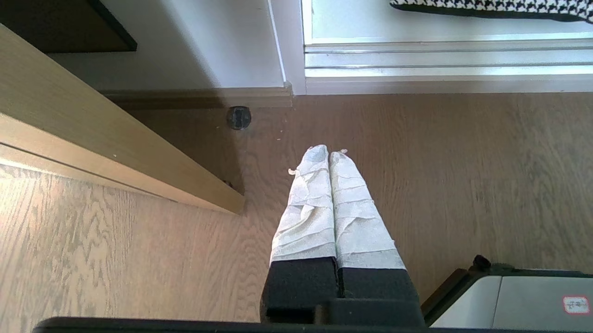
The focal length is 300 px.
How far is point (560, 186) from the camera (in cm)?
68.6
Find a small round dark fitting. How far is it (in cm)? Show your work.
Location: (239, 117)
Edge pixels: (227, 118), (251, 118)
Size in the image = 251 - 227 = 24 px
Actual size ≈ 6.1 cm
Distance = focal length * actual size / size in the image = 300 * 6.1 / 24 = 76.2 cm
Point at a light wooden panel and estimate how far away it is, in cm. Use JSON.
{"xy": [107, 147], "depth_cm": 24.7}
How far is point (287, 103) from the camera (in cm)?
75.5
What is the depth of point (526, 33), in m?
0.704
